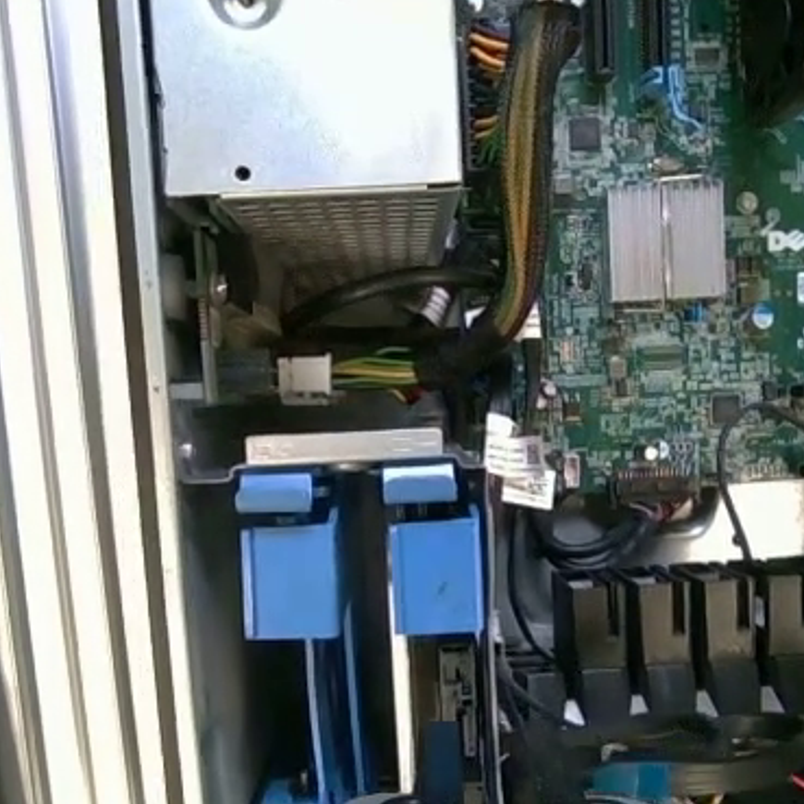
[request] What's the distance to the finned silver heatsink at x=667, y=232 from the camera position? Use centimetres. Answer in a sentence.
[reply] The finned silver heatsink at x=667, y=232 appears at a camera distance of 32.0 cm.
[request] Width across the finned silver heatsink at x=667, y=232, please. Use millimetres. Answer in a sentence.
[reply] For the finned silver heatsink at x=667, y=232, the width is 44 mm.
